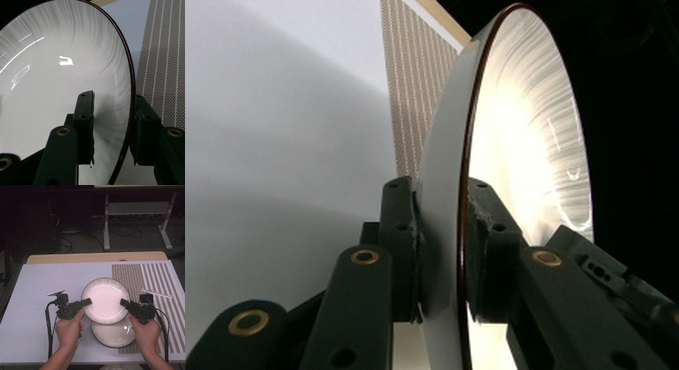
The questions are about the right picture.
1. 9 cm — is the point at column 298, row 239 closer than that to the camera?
No.
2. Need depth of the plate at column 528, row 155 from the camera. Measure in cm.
Around 22.1 cm.
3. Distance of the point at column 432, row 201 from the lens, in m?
That's 0.089 m.
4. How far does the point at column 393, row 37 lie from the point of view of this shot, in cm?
32.8 cm from the camera.
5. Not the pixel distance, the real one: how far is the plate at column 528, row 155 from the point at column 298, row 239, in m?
Around 0.149 m.
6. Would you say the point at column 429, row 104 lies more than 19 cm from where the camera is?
Yes.
